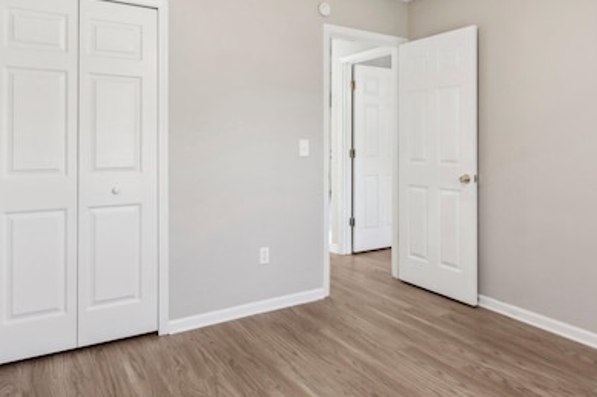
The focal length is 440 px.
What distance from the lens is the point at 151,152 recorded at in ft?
9.28

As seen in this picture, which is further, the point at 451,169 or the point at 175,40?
the point at 451,169

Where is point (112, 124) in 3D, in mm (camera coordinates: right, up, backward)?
(-1126, 459, -2700)

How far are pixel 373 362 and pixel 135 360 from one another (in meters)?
1.34

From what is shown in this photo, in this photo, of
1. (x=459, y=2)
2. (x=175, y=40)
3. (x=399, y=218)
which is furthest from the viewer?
(x=399, y=218)

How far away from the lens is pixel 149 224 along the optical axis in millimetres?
2870

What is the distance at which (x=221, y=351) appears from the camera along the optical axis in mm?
2739

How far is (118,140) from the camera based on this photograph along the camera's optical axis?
2.73m

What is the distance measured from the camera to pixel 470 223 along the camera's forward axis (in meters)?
3.30

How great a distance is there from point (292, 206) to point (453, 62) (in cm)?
169

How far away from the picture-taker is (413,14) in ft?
12.4

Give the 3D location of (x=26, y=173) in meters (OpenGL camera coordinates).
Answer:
(-1.50, 0.15, -2.51)

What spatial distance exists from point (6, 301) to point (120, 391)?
84 cm

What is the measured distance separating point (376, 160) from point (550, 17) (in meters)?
2.49

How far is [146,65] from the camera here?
2.76 metres

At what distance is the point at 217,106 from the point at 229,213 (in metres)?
0.75

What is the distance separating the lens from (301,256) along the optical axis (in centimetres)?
347

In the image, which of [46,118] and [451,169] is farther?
[451,169]

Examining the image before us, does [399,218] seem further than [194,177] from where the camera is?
Yes

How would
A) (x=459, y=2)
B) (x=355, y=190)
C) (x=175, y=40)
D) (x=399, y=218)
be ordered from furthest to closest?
(x=355, y=190)
(x=399, y=218)
(x=459, y=2)
(x=175, y=40)

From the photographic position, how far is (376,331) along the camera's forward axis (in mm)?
2968

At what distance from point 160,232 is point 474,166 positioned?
7.49ft

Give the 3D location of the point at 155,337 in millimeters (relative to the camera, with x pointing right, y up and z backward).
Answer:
(-896, -867, -2935)
